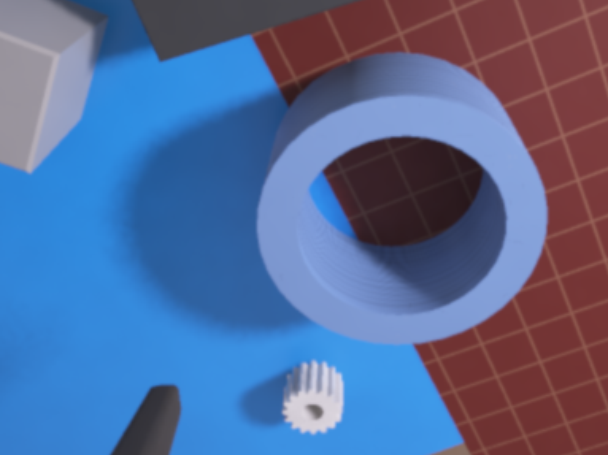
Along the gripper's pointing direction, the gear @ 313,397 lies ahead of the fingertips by 12.9 centimeters.
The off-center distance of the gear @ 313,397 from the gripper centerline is 3.0 centimeters to the left.
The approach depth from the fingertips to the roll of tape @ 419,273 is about 12.5 centimeters.
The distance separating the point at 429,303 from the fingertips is 11.8 centimeters.
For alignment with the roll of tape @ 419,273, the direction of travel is right.
